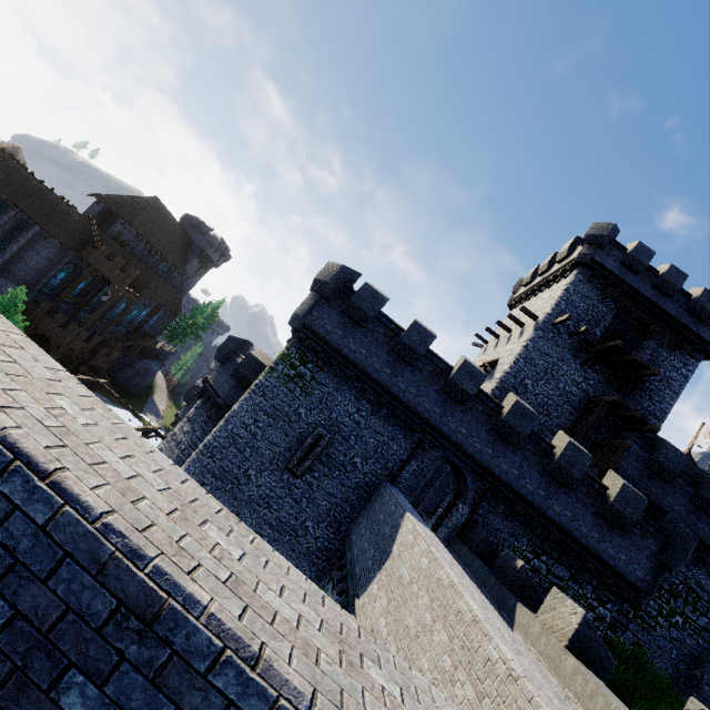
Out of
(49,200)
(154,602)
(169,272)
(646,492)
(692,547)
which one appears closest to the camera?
(154,602)

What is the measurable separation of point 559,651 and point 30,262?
47.8 m

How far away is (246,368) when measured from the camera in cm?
2048

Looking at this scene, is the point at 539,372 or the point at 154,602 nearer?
the point at 154,602

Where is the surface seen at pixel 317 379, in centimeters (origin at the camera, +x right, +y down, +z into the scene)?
(-181, 121, 1727)

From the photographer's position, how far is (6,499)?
57.1 inches

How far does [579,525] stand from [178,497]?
764 inches

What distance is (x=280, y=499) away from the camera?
16.3 m

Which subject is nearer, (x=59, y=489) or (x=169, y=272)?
(x=59, y=489)

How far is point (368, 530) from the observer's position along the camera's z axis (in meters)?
12.9

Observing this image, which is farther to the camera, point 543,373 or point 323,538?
point 543,373

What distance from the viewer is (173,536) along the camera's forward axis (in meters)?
1.71

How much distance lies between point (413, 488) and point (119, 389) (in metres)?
46.1

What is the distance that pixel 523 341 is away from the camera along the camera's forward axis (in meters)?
23.4

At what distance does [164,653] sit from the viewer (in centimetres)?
138

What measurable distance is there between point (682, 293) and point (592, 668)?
2450 cm

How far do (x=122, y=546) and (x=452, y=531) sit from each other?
17287 millimetres

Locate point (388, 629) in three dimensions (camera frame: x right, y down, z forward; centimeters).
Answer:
(68, 550, 711)

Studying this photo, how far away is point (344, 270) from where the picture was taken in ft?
57.0

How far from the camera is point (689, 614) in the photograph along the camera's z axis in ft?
61.9

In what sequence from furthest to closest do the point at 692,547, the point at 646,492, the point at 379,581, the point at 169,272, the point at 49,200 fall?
the point at 169,272 > the point at 49,200 > the point at 646,492 > the point at 692,547 > the point at 379,581

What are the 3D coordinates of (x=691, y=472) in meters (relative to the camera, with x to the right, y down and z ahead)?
(34.11, 11.86, 35.97)

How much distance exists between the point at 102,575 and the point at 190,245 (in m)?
68.1
